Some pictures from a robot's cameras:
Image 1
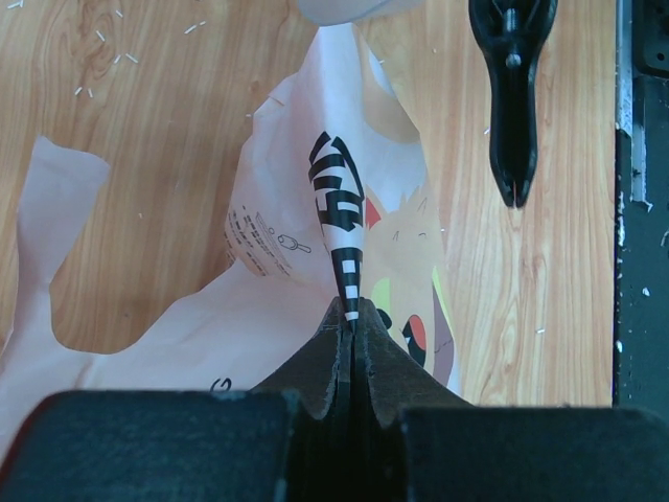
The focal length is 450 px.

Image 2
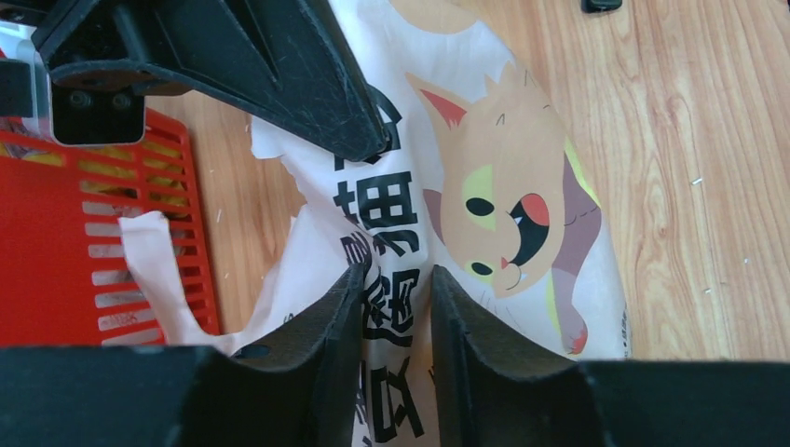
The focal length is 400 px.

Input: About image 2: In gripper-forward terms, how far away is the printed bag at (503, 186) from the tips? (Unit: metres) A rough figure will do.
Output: 0.03 m
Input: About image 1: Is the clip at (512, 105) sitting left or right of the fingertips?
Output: right
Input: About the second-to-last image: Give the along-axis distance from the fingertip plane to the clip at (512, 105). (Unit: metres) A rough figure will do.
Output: 0.03 m
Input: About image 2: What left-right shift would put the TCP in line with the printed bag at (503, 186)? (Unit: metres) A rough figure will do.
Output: right by 0.04 m
